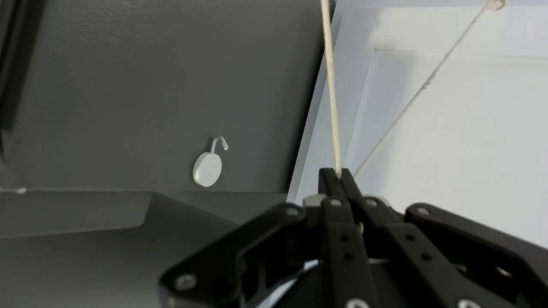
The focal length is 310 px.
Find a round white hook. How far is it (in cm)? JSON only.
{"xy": [207, 169], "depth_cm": 30.4}
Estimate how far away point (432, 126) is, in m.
0.37
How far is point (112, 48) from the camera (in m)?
0.20
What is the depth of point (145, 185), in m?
0.25
